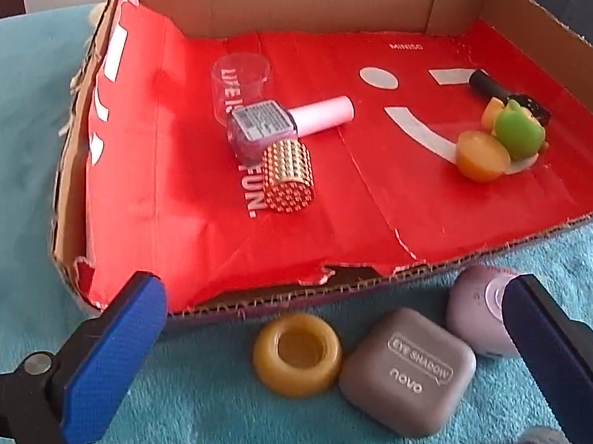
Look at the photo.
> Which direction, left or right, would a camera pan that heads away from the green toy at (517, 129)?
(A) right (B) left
B
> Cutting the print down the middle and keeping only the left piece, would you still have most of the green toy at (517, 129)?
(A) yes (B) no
B
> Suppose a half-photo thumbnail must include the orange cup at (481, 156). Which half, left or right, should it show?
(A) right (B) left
A
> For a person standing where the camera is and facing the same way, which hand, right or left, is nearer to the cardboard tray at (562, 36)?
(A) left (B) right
B
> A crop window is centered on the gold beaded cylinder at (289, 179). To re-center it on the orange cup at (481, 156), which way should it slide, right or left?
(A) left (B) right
B
